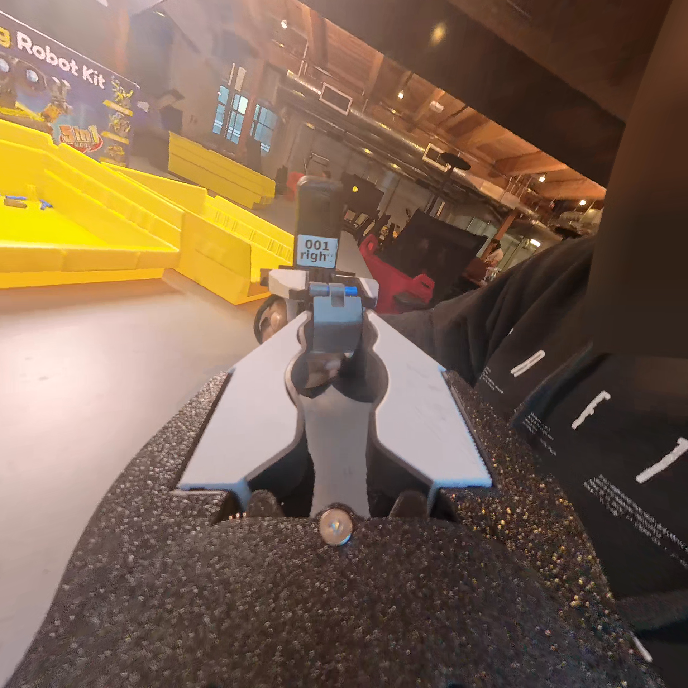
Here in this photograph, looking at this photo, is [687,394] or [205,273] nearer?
[687,394]

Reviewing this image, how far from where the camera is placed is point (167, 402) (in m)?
0.248

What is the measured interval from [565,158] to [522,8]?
167.1 centimetres

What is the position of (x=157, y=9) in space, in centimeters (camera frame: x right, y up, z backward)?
(-33.2, 59.4, -51.3)

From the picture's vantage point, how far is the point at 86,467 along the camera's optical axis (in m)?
0.182

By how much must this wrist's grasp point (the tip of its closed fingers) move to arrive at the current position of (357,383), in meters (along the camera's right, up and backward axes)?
(0.017, -0.065, -0.218)

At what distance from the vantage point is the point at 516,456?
69 mm

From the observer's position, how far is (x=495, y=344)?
33.4cm

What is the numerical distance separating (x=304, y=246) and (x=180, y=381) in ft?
0.576

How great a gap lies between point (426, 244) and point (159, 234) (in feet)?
4.037

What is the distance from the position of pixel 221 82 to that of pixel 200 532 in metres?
5.898

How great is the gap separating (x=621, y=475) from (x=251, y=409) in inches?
8.56

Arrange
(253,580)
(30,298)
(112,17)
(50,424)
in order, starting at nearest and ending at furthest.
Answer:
(253,580)
(50,424)
(30,298)
(112,17)

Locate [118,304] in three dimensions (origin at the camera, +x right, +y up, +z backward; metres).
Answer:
(-0.259, 0.045, -0.332)

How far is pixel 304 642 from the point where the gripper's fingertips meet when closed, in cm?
12.6

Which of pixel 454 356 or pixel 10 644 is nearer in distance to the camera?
pixel 10 644

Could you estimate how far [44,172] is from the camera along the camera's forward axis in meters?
0.450

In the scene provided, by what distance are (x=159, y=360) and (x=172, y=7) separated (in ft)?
2.011

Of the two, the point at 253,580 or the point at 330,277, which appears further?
the point at 330,277

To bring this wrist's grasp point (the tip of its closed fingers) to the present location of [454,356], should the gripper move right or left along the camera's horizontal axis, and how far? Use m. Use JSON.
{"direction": "right", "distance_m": 0.144}

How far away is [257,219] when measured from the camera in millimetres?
602

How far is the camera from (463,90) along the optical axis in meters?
3.346

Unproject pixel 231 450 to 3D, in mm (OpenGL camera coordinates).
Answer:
(-27, -26, -70)

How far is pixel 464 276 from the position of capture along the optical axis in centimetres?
366.0

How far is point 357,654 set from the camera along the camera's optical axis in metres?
0.039

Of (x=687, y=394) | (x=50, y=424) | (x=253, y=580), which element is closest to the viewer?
(x=253, y=580)

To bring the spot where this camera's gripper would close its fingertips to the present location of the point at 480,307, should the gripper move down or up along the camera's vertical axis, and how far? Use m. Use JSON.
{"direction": "up", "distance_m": 0.031}
